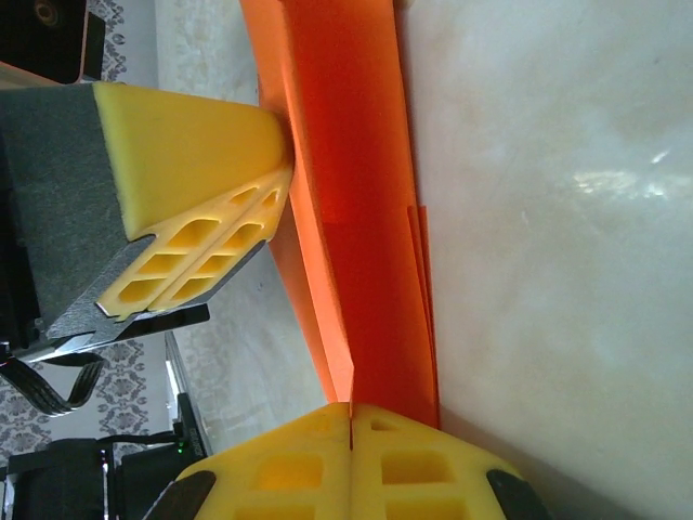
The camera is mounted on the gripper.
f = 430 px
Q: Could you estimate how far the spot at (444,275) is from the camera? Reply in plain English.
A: The camera is 8.2 cm from the spot at (444,275).
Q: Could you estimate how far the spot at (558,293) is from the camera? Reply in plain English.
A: The camera is 6.0 cm from the spot at (558,293).
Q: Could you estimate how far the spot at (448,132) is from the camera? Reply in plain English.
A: The camera is 7.8 cm from the spot at (448,132).
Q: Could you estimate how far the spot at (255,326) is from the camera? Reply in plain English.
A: The camera is 20.5 cm from the spot at (255,326).
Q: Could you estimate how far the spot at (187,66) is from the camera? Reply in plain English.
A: The camera is 33.1 cm from the spot at (187,66).
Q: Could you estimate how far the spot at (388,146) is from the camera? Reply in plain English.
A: The camera is 8.6 cm from the spot at (388,146).
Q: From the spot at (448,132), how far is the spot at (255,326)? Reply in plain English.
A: I get 15.1 cm.
